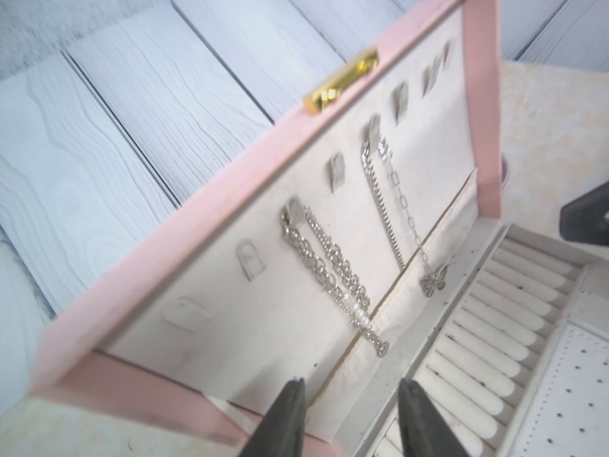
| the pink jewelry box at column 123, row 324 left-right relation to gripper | Left |
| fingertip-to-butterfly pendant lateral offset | Right by 0.07 m |
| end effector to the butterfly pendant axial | 0.10 m |
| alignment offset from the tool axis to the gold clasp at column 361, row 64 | Right by 0.01 m / up by 0.10 m |
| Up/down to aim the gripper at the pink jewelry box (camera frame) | Up |
